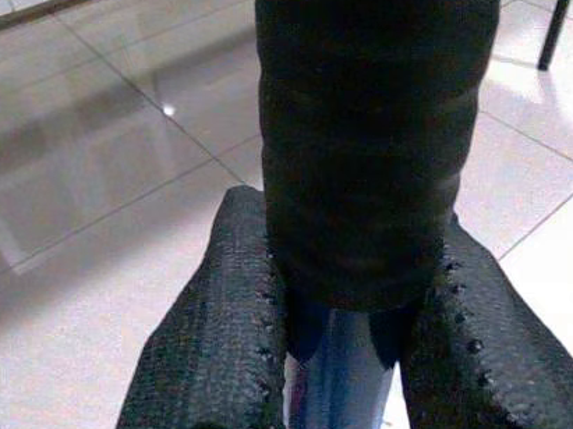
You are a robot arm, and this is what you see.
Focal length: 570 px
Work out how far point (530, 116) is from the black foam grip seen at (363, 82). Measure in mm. Around 1183 mm.
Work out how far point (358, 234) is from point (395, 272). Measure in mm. Around 7 mm.
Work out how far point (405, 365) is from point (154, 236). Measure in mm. Around 925 mm.
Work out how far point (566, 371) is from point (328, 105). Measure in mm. Around 40 mm.
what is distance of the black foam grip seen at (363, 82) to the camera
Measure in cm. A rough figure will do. Around 5 cm.
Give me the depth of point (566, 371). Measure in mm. Around 63 mm.
